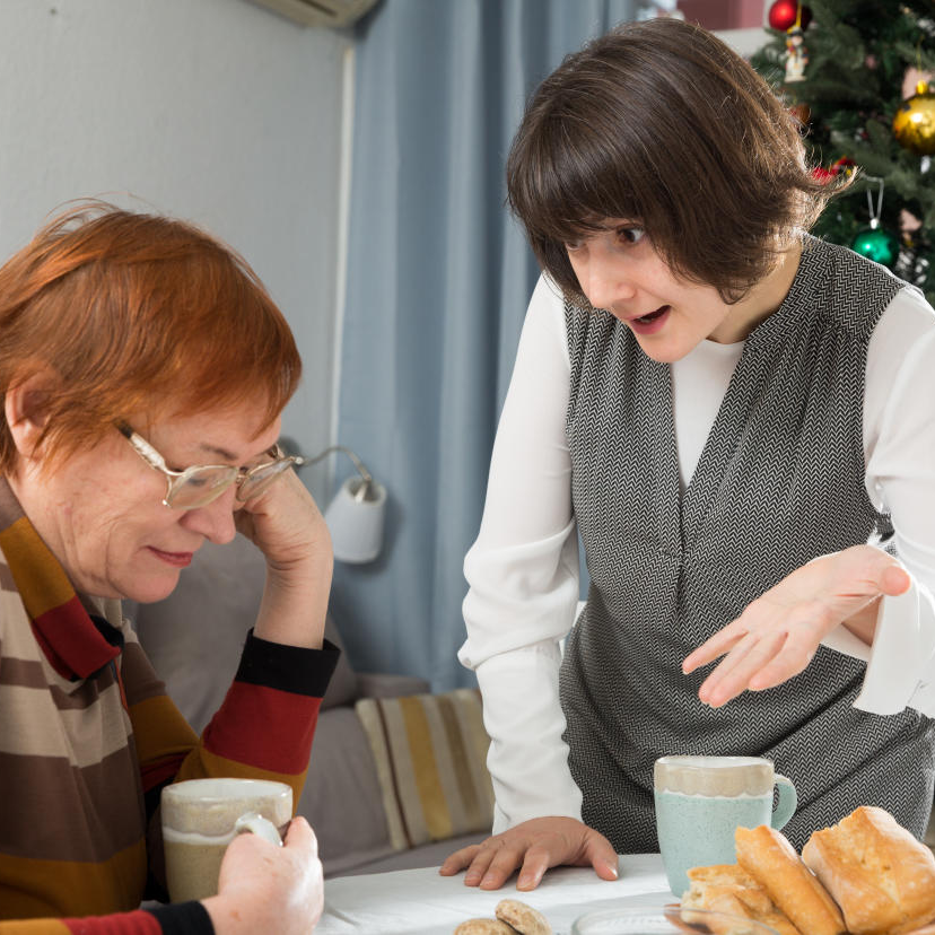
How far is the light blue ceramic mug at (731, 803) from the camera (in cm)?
88.7
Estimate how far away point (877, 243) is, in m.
2.209
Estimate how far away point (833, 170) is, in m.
2.258
